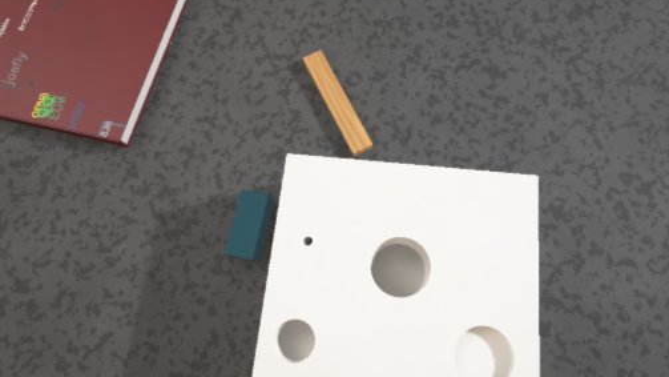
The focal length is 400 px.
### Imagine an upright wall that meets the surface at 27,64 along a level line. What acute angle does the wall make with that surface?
90°.

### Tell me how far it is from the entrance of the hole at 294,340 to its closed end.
1.7 cm.

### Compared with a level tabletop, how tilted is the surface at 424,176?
0°.

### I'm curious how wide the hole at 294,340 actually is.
2.6 cm.

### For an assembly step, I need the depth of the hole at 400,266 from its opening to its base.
3.0 cm.

